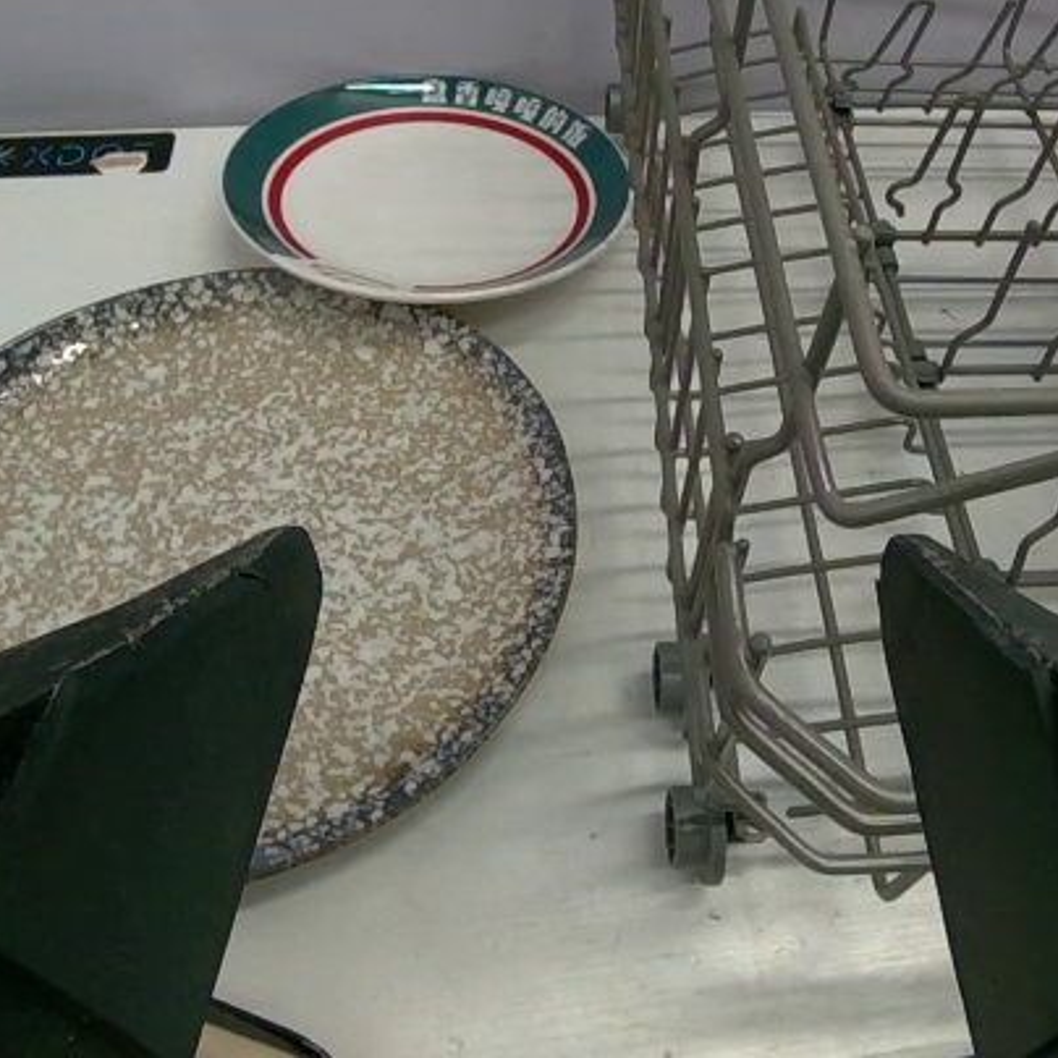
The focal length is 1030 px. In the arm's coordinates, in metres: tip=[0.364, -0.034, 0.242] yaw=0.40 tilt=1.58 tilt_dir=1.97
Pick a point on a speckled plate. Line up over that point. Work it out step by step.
Speckled plate: at (174, 417)
Going straight down, the gripper lands at: (560, 953)
Error right in the picture ~ -0.175 m
Error up in the picture ~ 0.201 m
Picture right, in the arm's axes = (cos(yaw), sin(yaw)) = (cos(0.40), sin(0.40)) = (0.921, 0.389)
Picture up, in the arm's axes = (-sin(yaw), cos(yaw)) = (-0.389, 0.921)
Move = error right * picture right + error up * picture up = -0.175 * (0.921, 0.389) + 0.201 * (-0.389, 0.921) = (-0.239, 0.117) m
Target = tip + move = (0.364, -0.034) + (-0.239, 0.117) = (0.125, 0.083) m
Length of the move = sqrt((-0.239)**2 + 0.117**2) = 0.266 m
Lined up already (within 0.02 m)? 0.266 >= 0.02, so no
